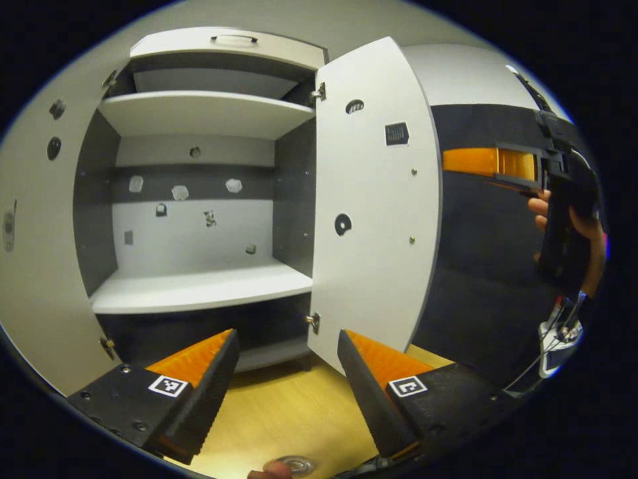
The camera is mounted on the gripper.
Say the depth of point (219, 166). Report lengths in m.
The camera is 0.538 m from point (219, 166).
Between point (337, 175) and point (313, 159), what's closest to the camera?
Looks like point (337, 175).
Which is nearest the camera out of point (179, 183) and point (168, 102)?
Point (168, 102) is nearer the lens.
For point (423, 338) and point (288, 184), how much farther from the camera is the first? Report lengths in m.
Roughly 0.425 m farther from the camera.
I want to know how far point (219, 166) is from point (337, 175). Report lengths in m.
Estimated: 0.384 m.
